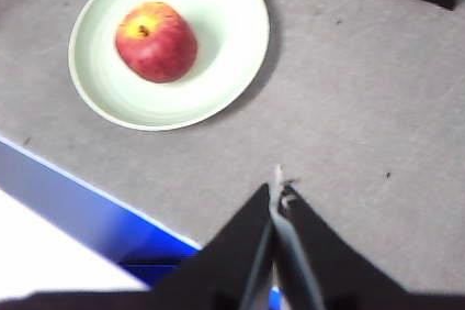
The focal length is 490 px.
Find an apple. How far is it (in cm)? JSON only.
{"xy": [155, 41], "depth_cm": 43.9}
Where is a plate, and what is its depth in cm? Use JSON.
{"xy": [220, 3], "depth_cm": 52.2}
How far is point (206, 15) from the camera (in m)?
0.52
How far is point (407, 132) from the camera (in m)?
0.45
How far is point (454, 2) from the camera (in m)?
0.49
